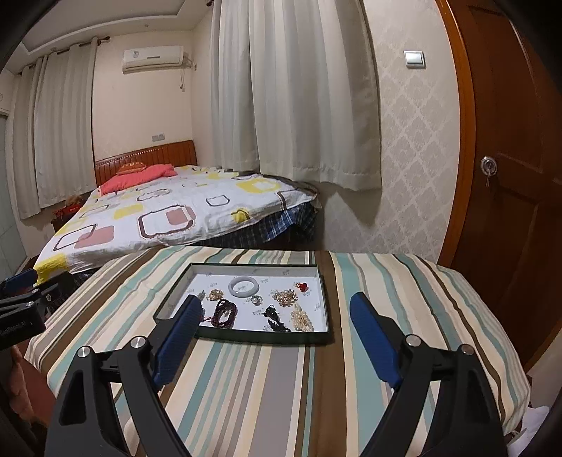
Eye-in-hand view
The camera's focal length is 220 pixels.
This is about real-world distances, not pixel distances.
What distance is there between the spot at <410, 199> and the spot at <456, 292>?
47.9 cm
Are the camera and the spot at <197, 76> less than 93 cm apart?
nope
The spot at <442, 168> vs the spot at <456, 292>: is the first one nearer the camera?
nope
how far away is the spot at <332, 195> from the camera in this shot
109.8 cm
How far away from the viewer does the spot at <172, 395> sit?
24.3 cm
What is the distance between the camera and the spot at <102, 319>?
36.7 cm
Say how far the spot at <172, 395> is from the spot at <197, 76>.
306.9 cm
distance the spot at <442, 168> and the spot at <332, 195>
60.3 cm
